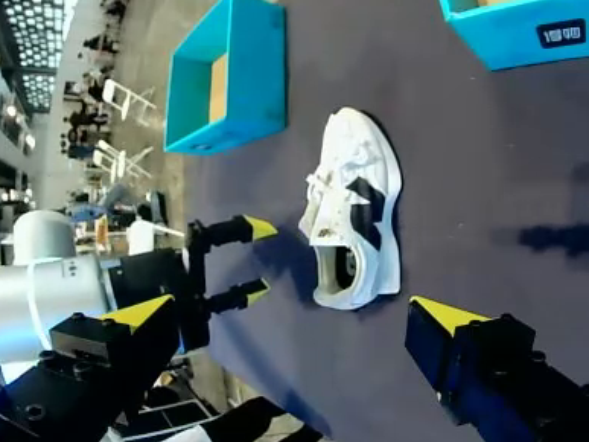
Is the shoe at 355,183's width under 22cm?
yes

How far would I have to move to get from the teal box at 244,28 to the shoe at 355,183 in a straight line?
around 398mm

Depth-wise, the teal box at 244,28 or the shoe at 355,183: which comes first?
the shoe

